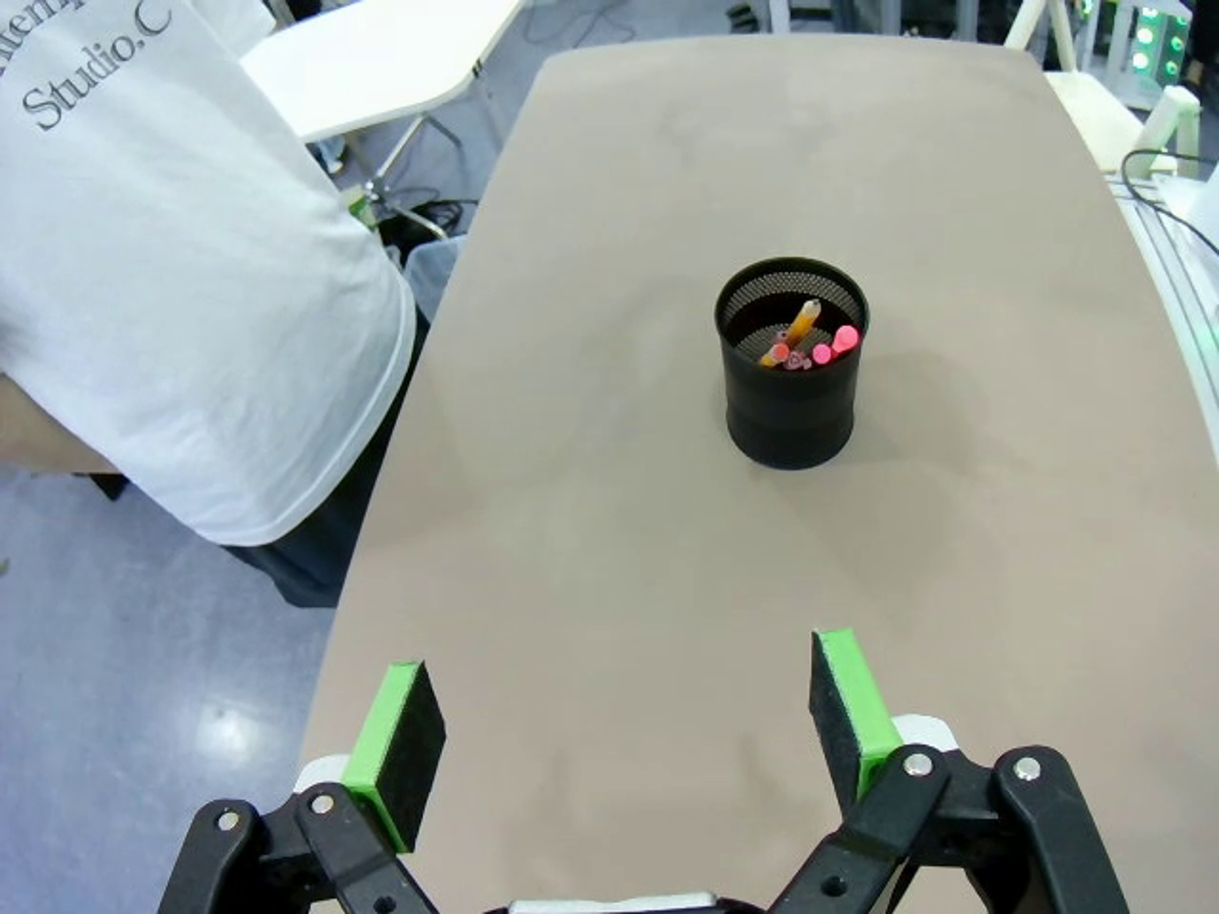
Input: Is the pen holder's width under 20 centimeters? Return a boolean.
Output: True
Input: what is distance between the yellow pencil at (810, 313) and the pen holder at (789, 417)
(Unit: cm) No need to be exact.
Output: 6
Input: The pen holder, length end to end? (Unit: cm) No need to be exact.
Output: 12
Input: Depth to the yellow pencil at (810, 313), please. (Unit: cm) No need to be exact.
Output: 37
